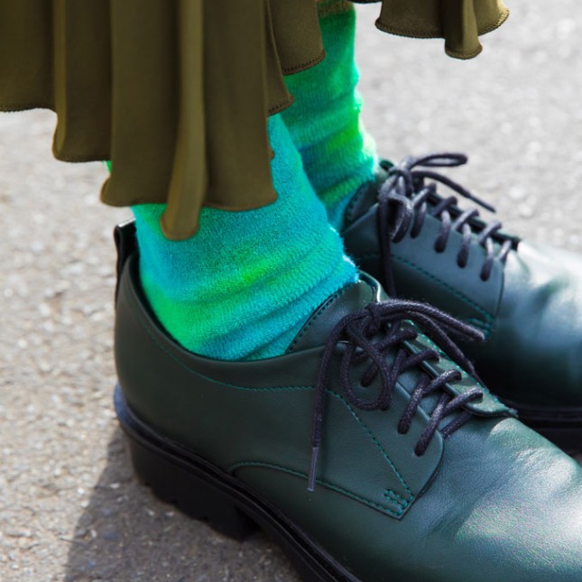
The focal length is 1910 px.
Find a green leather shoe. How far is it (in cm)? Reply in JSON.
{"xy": [403, 493], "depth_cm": 75.9}
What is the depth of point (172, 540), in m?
0.83
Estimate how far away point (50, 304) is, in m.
0.97
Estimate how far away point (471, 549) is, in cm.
74.8
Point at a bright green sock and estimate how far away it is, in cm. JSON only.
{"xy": [244, 266], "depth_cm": 75.3}
